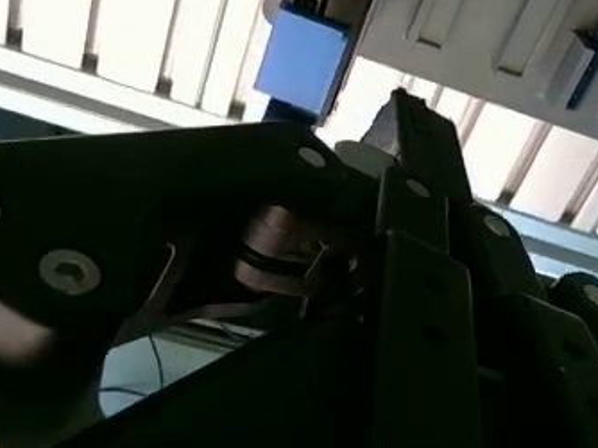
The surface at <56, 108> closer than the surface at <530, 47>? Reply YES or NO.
NO
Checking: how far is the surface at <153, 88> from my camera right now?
0.383 metres
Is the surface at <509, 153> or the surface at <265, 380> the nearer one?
the surface at <265, 380>
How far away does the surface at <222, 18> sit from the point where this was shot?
0.358 metres
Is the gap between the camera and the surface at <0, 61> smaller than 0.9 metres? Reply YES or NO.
YES
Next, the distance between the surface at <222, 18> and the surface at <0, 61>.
0.123 metres
